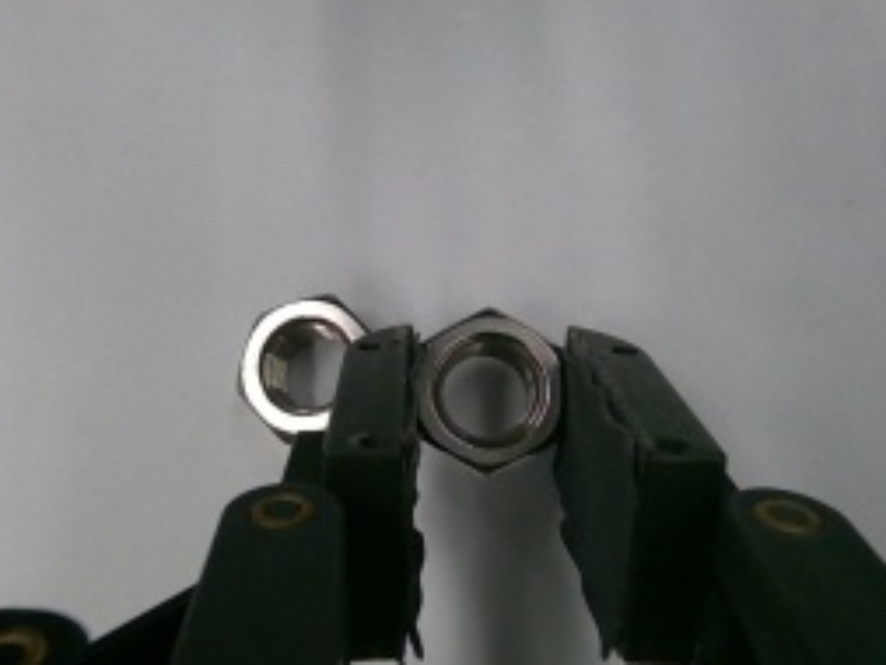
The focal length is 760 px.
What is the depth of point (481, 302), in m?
0.125
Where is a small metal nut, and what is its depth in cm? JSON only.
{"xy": [488, 337], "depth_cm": 9.4}
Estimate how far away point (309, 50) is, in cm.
14.0
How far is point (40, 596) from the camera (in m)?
0.124
